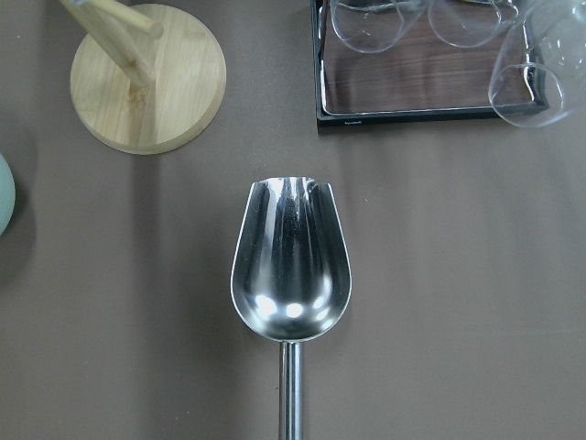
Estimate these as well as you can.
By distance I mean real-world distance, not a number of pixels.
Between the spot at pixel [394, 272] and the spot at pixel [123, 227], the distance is 25 cm.
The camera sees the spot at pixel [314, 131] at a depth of 40 cm.
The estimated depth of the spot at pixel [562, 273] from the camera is 38 cm.
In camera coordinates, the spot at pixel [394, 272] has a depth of 38 cm.
